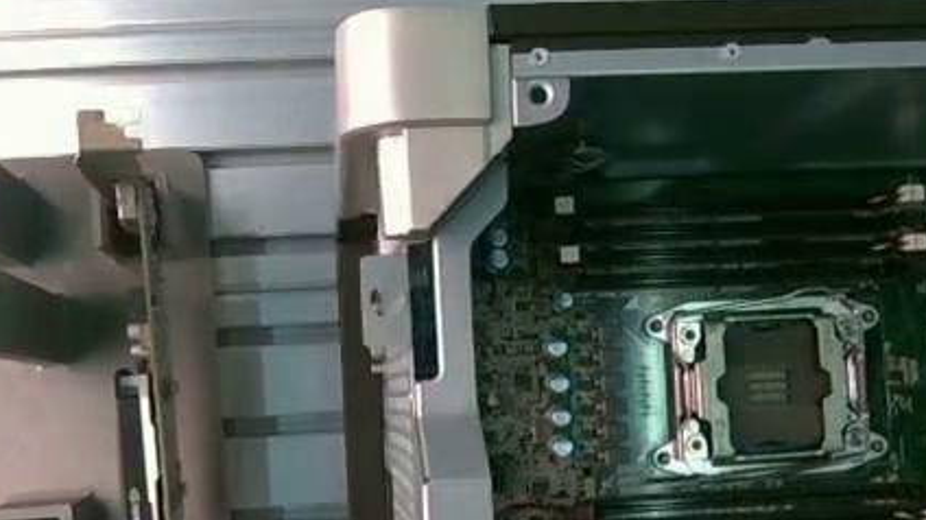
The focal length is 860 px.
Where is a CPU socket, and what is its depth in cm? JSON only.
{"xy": [765, 374], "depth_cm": 36.7}
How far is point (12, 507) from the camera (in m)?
0.353
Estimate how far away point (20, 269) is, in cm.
37.0
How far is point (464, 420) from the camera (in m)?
0.227
